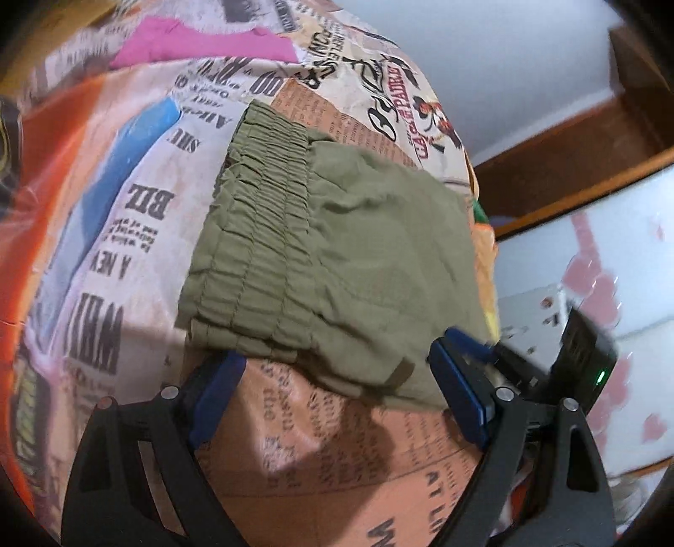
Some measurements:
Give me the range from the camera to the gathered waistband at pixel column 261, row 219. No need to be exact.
12 cm.
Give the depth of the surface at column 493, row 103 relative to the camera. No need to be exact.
141 cm or so.
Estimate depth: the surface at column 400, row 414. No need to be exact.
Its depth is about 14 cm.
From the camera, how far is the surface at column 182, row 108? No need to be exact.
Around 15 cm.
